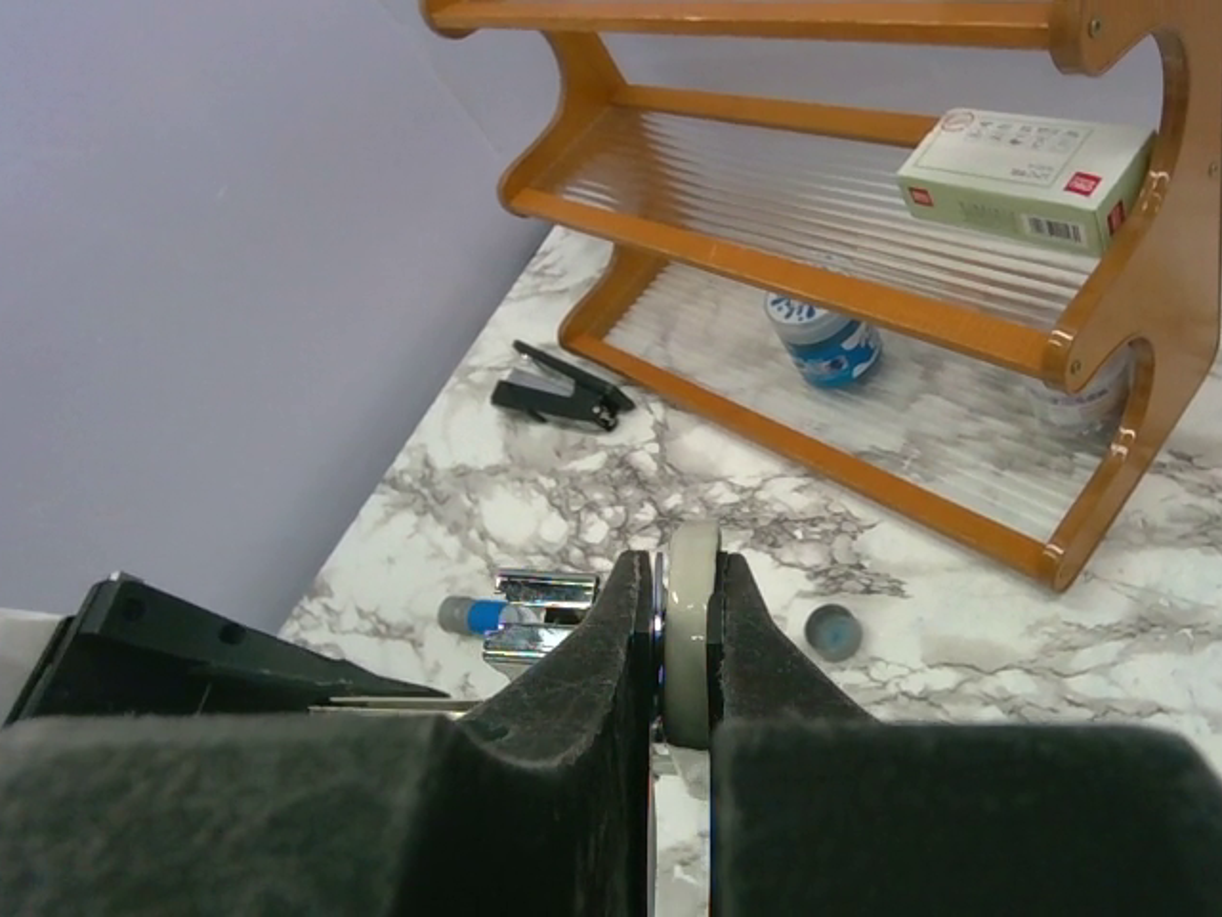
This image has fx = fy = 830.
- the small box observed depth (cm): 39
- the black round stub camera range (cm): 51
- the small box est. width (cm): 6
